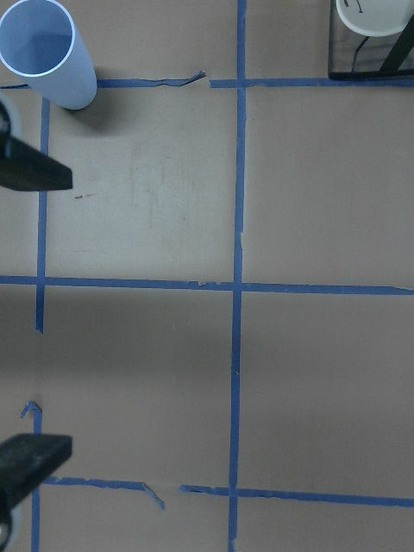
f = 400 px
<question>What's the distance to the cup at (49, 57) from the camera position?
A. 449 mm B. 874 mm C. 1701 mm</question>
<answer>A</answer>
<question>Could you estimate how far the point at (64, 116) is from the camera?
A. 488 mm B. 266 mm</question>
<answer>A</answer>
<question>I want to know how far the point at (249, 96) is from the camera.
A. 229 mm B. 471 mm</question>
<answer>B</answer>
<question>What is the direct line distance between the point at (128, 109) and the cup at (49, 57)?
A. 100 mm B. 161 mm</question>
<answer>A</answer>
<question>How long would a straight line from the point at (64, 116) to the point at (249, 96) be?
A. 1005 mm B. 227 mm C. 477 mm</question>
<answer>B</answer>
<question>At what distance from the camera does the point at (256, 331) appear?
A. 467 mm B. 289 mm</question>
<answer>A</answer>
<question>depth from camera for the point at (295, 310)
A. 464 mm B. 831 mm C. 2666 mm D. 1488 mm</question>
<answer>A</answer>
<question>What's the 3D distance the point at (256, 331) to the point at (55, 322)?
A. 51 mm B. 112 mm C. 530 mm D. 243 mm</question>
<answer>D</answer>
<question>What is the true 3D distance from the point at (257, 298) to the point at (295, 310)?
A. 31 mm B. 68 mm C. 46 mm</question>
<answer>C</answer>
